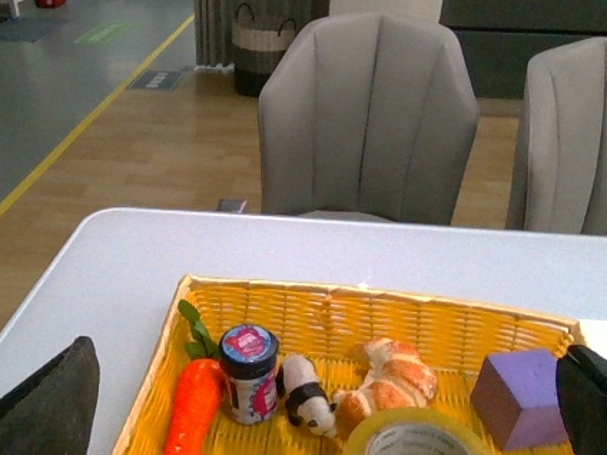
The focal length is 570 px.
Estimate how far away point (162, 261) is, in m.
0.744
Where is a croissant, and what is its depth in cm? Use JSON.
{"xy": [400, 379], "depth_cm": 48.5}
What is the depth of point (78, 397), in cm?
9.1
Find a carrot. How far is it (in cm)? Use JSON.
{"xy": [199, 391], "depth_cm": 48.0}
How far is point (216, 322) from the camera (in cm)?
57.2
